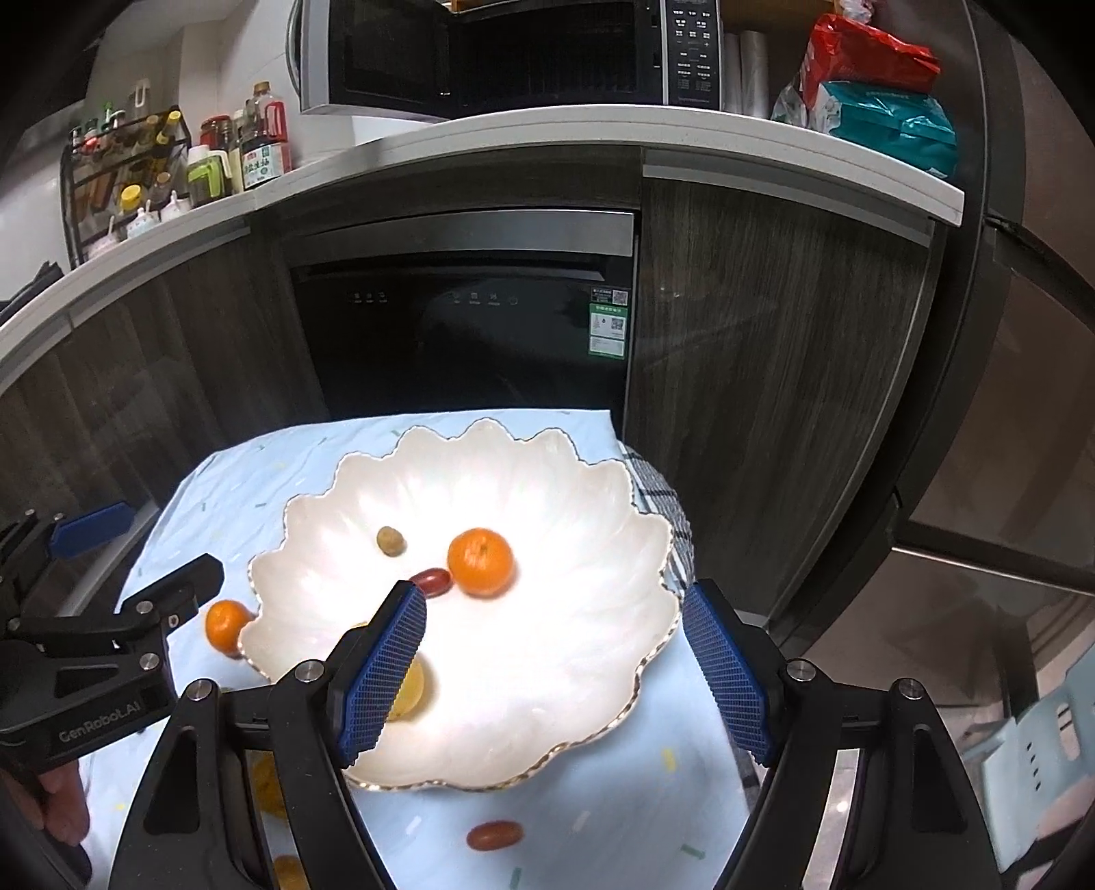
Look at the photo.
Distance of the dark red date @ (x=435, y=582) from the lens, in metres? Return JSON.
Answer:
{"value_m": 0.285}
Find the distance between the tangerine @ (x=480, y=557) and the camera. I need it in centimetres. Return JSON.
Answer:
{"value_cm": 28.1}
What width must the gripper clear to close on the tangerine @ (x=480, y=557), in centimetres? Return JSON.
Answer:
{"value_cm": 4.6}
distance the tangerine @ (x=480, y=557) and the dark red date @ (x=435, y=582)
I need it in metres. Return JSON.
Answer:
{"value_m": 0.040}
